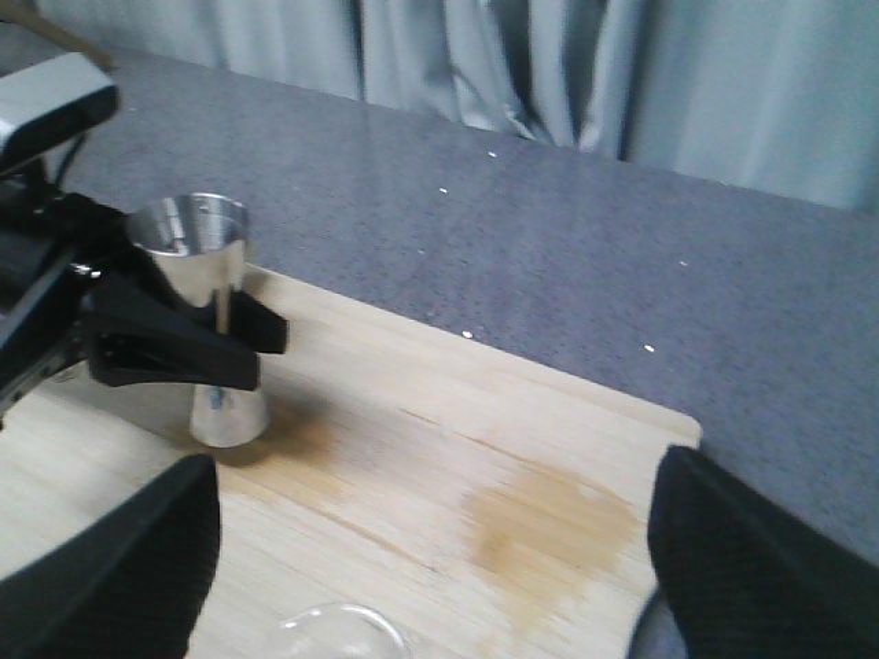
Prompt: Robot, is the board at (543, 515) under 40 cm from your finger tips? (yes/no)
Response: Yes.

